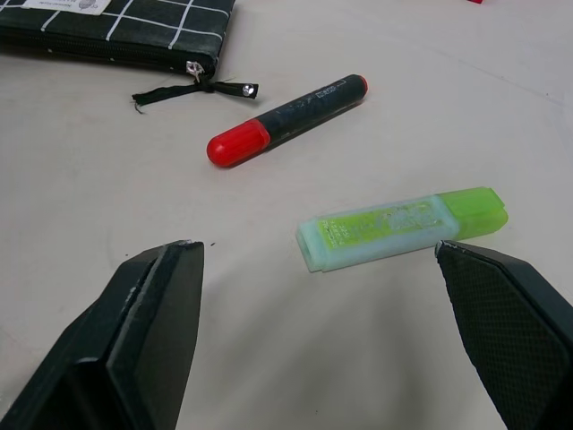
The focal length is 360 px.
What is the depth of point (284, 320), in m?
0.146
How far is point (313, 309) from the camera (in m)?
0.151
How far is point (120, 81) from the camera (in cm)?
22.5
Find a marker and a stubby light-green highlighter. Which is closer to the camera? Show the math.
Marker: pixel (267, 130), depth ≈ 19.9 cm
Stubby light-green highlighter: pixel (351, 237), depth ≈ 16.9 cm
Depths: 16.9 < 19.9
Answer: stubby light-green highlighter
